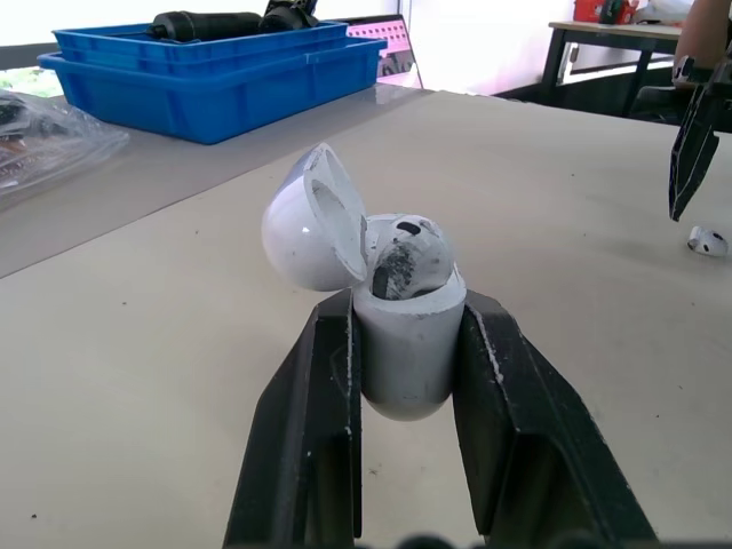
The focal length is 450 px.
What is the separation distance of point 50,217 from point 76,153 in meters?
0.08

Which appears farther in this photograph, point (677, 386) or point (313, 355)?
point (677, 386)

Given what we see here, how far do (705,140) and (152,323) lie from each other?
11.65 inches

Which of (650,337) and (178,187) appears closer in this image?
(650,337)

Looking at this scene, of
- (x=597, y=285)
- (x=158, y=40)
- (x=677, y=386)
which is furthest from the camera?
(x=158, y=40)

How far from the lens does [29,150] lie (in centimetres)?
31.9

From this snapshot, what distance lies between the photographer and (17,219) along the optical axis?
283 millimetres

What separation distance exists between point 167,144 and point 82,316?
0.26 m

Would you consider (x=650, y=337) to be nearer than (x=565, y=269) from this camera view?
Yes

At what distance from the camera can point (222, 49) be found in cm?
40.7

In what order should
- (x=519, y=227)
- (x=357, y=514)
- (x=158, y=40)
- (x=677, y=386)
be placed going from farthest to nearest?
(x=158, y=40) > (x=519, y=227) > (x=677, y=386) > (x=357, y=514)

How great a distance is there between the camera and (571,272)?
242 millimetres

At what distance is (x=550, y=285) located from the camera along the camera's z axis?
0.760ft

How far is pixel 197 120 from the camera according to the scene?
0.40m

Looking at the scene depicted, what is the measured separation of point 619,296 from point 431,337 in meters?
0.19

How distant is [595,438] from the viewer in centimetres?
6.0

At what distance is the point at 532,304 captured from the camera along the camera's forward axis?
217mm

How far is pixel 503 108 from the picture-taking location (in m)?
0.57

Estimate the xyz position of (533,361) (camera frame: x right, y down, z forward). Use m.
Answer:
(0.025, 0.013, 0.068)

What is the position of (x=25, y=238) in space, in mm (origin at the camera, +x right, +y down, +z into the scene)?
(-205, -22, 263)

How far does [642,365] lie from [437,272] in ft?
0.51

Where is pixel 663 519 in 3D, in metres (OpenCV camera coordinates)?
(0.087, 0.072, 0.131)

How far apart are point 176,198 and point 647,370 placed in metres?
0.30
